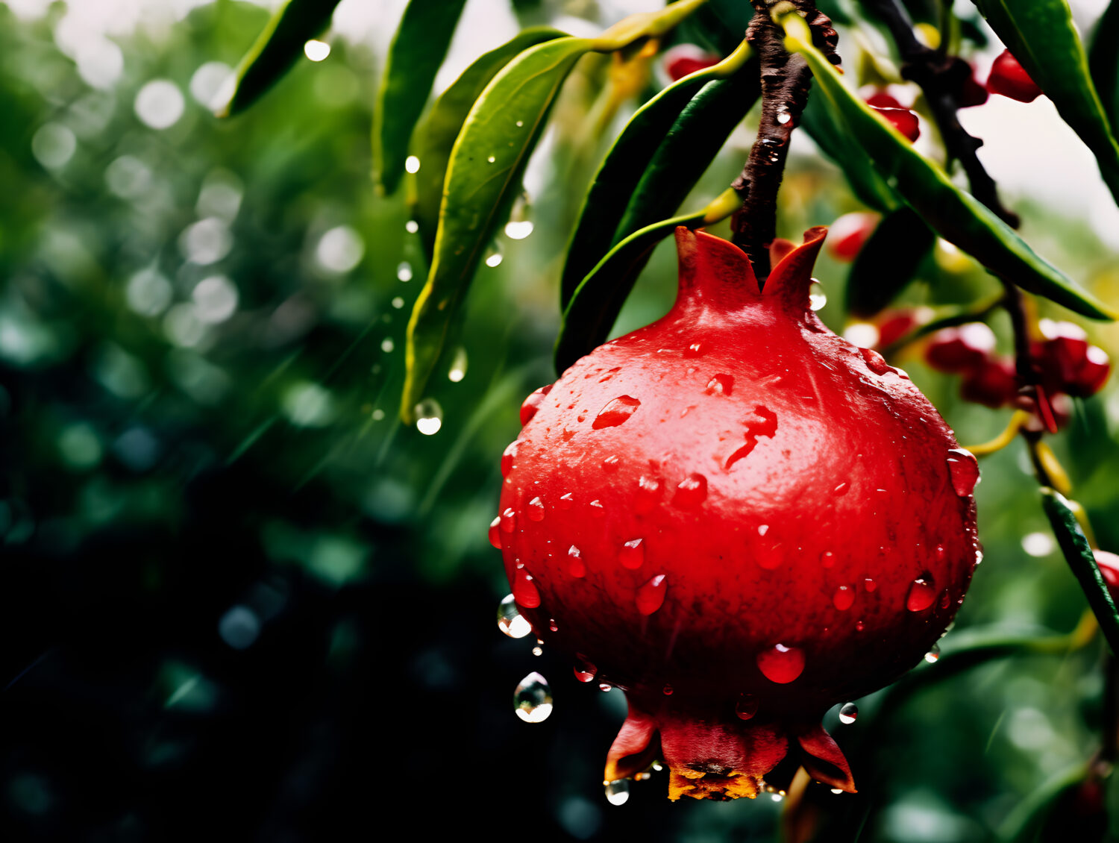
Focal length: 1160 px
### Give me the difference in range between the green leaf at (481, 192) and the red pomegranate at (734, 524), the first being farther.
~4.3 centimetres

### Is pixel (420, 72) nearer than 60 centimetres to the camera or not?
yes

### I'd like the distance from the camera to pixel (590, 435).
~20.3 centimetres

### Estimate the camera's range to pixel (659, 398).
~20.2 centimetres

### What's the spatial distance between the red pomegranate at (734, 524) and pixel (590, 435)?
~3.0 centimetres

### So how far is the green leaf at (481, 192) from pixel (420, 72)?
~6.0 centimetres

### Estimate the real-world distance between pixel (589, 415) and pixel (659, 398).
~1.3 centimetres

